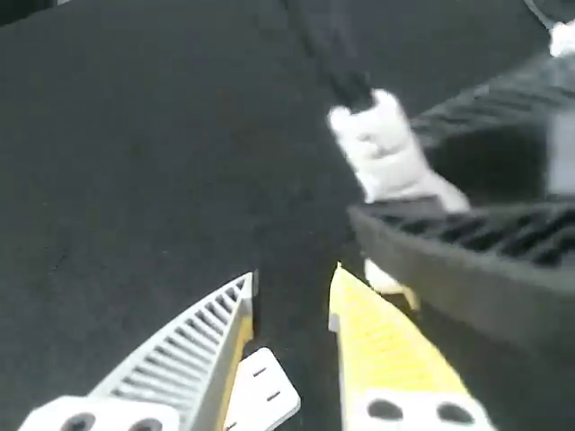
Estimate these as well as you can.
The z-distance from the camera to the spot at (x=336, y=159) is 11.8 inches.
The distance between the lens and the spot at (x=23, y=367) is 8.7 inches.
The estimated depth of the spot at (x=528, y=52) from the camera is 14.2 inches.
